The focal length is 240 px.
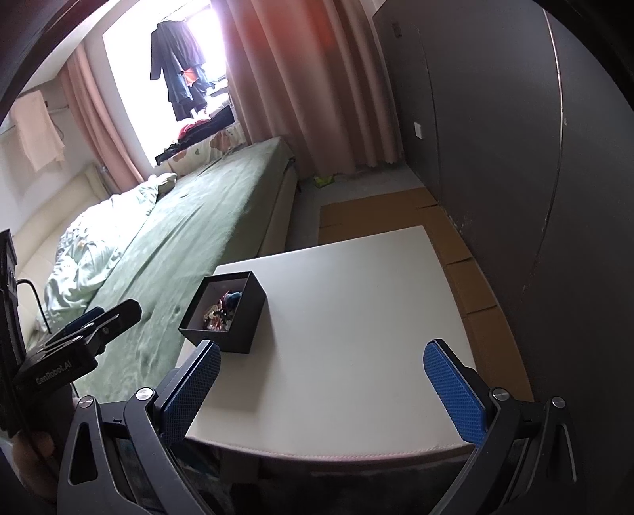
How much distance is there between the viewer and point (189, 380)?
0.075m

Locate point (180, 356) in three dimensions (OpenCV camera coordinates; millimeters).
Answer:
(-243, 145, 357)

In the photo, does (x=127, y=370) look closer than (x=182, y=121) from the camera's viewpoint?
Yes

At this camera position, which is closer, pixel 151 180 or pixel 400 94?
pixel 400 94

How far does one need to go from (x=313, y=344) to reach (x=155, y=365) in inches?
12.13

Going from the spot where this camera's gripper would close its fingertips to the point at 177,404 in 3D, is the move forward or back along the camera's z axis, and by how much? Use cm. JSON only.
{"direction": "back", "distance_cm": 6.5}

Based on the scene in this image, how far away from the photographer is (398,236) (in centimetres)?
41.6

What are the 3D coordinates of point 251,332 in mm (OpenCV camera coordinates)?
(-103, 89, 347)

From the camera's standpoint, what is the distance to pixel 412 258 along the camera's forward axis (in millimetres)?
369

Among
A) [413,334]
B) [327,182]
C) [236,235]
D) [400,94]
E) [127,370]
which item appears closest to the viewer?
[413,334]

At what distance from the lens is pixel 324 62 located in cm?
108.4

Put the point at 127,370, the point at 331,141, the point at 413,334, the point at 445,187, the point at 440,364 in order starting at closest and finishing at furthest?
the point at 440,364 → the point at 413,334 → the point at 127,370 → the point at 445,187 → the point at 331,141

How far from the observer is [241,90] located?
1248 mm

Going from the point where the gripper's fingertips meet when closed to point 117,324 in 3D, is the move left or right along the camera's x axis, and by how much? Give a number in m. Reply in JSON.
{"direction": "left", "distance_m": 0.140}

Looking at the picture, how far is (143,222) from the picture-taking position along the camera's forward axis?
113.7 cm

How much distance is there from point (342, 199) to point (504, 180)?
106.8cm

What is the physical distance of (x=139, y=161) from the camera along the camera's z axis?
1.571 meters

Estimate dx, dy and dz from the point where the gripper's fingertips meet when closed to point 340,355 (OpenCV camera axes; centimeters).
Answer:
(2.5, 6.6, 16.4)

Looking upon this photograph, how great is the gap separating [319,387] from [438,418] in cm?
14.3

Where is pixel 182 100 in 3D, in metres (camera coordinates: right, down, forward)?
(-1.188, -1.488, 1.468)

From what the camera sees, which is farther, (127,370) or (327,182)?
(327,182)

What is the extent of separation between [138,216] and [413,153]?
1770mm

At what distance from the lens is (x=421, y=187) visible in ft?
4.422

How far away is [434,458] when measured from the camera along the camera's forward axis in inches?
7.20

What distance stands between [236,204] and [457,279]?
2.767 ft

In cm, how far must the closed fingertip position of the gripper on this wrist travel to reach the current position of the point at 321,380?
17.3

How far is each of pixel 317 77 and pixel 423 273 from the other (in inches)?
58.18
